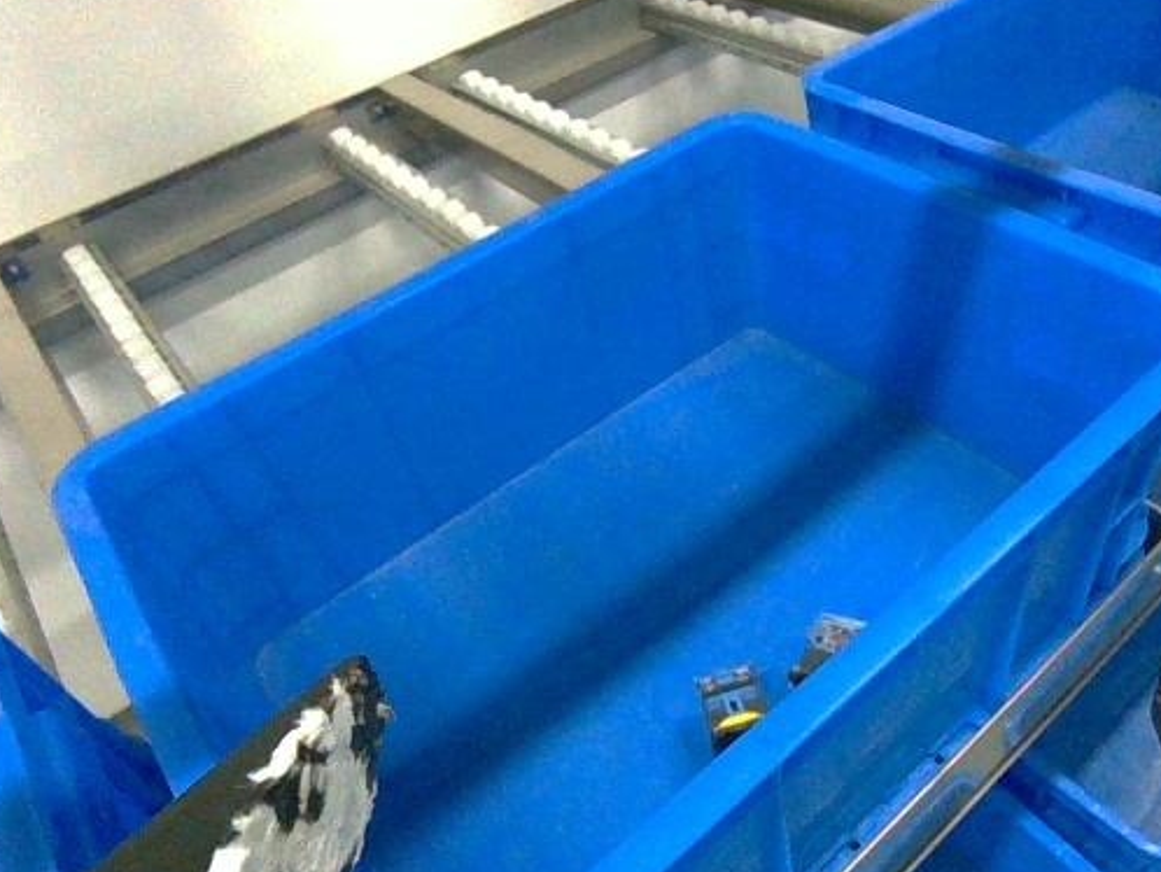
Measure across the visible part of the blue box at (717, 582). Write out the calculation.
True size ~ 35.0 cm
Endpoints: (528, 220), (854, 842)
Size in the image = sqrt((854 - 528)**2 + (842 - 220)**2) = 702 px
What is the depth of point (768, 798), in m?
0.299
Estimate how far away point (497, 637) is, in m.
0.521
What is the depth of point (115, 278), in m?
0.880
